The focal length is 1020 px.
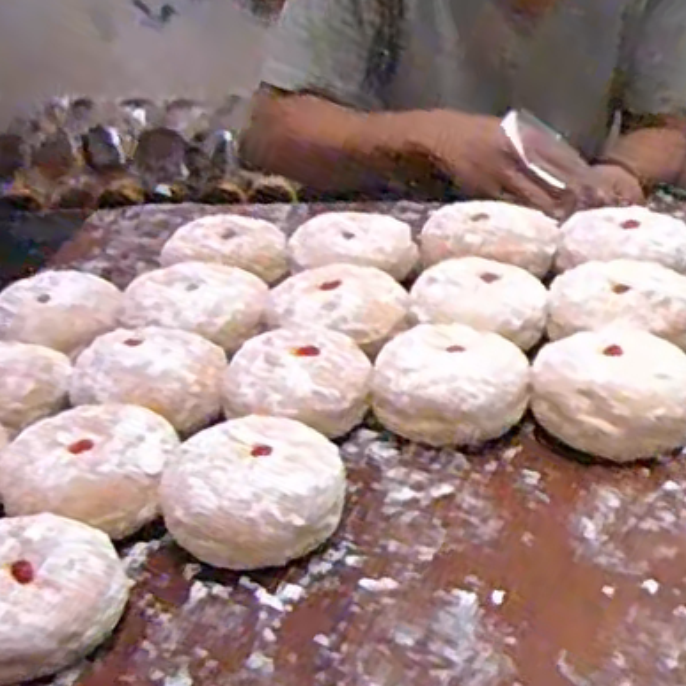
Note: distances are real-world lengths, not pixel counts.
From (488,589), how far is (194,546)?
133 millimetres

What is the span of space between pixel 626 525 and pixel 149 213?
0.512 metres

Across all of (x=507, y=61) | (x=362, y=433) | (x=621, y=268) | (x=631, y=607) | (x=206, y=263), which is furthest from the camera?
(x=507, y=61)

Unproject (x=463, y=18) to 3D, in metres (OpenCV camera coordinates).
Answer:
(0.132, -0.351, 1.153)

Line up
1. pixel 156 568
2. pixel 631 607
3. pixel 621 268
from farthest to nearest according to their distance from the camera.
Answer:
pixel 621 268 → pixel 156 568 → pixel 631 607

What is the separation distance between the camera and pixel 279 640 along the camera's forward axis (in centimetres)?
42.5

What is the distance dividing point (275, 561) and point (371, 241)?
29.3 centimetres

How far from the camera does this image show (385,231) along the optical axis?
2.331 ft

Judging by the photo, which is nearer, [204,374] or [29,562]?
[29,562]

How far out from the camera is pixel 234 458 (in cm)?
47.6

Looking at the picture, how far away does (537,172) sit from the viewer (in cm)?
95.2

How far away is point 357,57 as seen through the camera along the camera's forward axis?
1.160 meters

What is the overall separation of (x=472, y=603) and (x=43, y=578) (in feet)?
0.603

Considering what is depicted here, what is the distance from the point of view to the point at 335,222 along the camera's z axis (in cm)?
71.8

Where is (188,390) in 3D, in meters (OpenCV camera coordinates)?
(-0.082, 0.026, 0.551)

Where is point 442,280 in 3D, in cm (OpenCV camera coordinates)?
(6.0, -3.7, 62.3)

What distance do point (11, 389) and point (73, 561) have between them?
15.7cm

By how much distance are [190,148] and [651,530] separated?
163.4cm

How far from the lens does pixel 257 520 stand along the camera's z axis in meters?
0.450

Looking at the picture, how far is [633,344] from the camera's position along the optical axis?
0.541m

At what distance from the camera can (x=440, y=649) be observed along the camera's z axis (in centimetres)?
41.2

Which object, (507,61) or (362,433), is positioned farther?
(507,61)

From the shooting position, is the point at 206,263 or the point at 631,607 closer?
the point at 631,607
